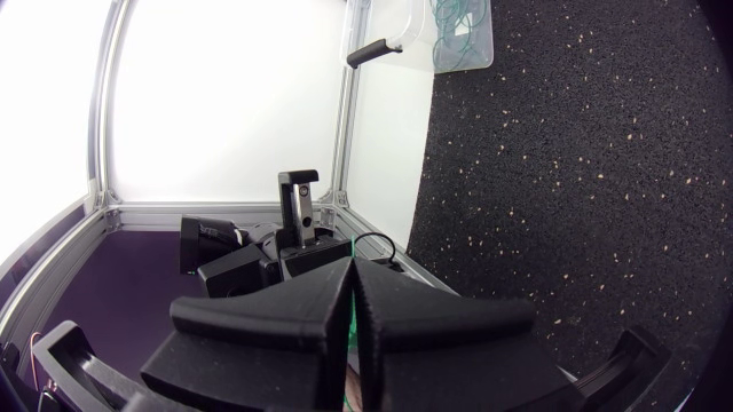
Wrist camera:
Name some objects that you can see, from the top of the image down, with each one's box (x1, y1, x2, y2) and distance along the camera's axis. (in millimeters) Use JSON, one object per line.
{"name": "clear plastic container", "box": [341, 0, 494, 73], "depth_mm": 327}
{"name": "black phone holder clamp", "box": [275, 169, 352, 279], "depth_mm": 159}
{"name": "black electronic device", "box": [180, 216, 246, 274], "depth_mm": 195}

